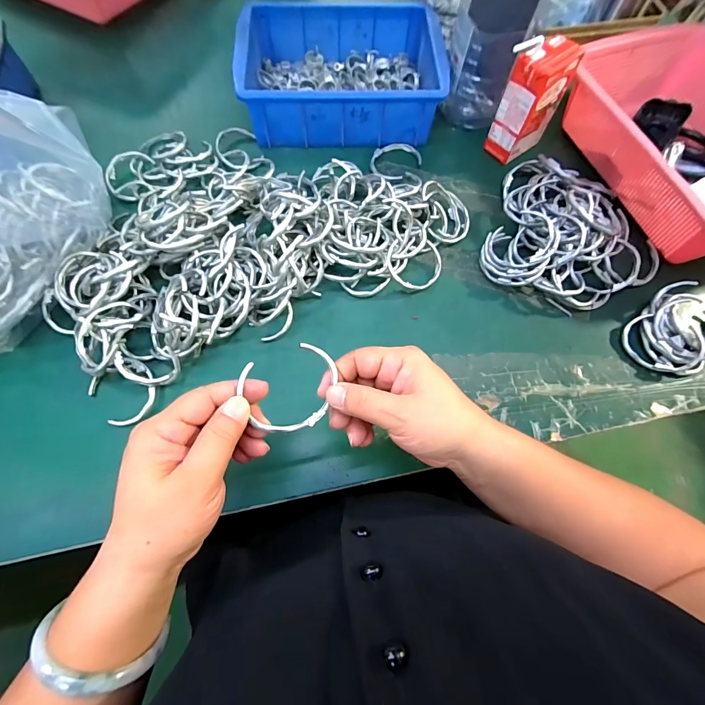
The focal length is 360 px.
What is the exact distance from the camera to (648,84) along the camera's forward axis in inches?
18.70

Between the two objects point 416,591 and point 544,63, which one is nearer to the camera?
point 416,591

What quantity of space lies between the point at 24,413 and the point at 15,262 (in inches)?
5.42

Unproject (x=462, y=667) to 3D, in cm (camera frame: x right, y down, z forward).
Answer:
(4.6, 13.1, 14.8)

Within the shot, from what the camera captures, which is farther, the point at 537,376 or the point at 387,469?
the point at 537,376

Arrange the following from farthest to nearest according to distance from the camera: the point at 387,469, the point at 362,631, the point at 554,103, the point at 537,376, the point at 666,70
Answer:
1. the point at 666,70
2. the point at 554,103
3. the point at 537,376
4. the point at 387,469
5. the point at 362,631

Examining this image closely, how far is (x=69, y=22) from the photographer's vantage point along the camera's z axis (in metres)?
0.542

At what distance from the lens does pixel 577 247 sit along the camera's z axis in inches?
14.59

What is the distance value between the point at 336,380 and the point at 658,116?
530mm

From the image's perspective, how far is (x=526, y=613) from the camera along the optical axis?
0.552 ft

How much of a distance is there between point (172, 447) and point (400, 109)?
433 mm

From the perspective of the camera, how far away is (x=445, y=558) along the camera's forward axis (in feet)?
0.653

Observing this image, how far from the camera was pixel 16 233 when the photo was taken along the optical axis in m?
0.317

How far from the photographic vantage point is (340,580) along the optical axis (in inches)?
7.54

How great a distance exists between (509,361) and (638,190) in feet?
0.832

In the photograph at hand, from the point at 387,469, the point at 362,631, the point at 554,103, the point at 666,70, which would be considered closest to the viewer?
the point at 362,631

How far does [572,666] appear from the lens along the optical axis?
14.5cm

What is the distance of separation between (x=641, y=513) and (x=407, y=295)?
0.264 metres

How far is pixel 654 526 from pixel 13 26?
962 mm

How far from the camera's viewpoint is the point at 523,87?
0.384 metres

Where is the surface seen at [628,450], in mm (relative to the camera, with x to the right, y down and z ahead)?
(793, 283, 1028)

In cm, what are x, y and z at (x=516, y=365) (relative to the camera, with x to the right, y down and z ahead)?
(16.6, 1.4, 36.2)
